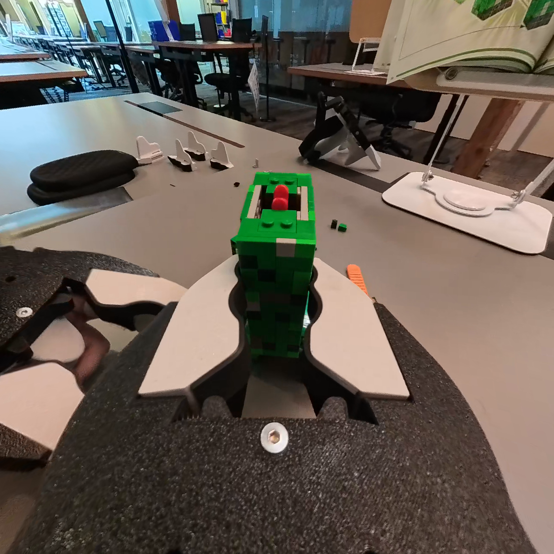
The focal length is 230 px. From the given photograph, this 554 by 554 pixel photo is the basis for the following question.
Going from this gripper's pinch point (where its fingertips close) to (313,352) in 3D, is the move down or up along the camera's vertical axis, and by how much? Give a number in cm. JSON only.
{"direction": "down", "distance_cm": 3.3}

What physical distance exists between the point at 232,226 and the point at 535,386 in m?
0.359

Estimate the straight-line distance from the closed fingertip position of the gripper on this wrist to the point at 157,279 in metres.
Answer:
0.090

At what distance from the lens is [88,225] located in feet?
1.140

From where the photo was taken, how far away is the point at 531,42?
229 millimetres

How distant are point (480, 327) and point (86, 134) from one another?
108.1cm

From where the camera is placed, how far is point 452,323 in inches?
9.22

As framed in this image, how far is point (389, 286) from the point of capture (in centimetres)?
26.8

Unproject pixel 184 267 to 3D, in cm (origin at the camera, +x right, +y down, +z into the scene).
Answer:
(-11.5, -1.2, 28.8)

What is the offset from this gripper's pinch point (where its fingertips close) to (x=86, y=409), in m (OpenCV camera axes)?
(-0.048, 0.043, -0.086)

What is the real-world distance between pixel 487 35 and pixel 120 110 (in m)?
1.235

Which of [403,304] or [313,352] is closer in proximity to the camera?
[313,352]

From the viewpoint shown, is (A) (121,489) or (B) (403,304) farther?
(B) (403,304)

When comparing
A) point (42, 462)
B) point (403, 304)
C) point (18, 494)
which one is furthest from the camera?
point (403, 304)

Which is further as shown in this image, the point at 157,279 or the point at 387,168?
the point at 387,168

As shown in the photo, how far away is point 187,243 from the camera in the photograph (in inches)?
12.54

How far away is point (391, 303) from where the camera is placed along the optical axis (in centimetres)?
25.1

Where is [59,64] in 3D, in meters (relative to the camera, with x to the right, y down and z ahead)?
(-1.929, -1.888, 2.065)

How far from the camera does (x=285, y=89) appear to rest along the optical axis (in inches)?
175.08

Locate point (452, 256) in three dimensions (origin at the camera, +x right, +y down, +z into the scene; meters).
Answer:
(0.229, -0.026, 0.304)

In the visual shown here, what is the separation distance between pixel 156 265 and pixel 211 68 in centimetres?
547.1

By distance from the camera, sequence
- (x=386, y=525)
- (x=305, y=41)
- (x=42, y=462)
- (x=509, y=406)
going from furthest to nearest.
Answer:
1. (x=305, y=41)
2. (x=509, y=406)
3. (x=42, y=462)
4. (x=386, y=525)

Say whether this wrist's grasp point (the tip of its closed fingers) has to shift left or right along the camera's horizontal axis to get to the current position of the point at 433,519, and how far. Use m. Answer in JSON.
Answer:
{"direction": "right", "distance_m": 0.026}

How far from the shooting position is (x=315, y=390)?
0.244 ft

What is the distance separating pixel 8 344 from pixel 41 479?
0.110 meters

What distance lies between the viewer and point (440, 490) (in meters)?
0.043

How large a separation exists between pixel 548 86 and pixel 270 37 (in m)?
5.610
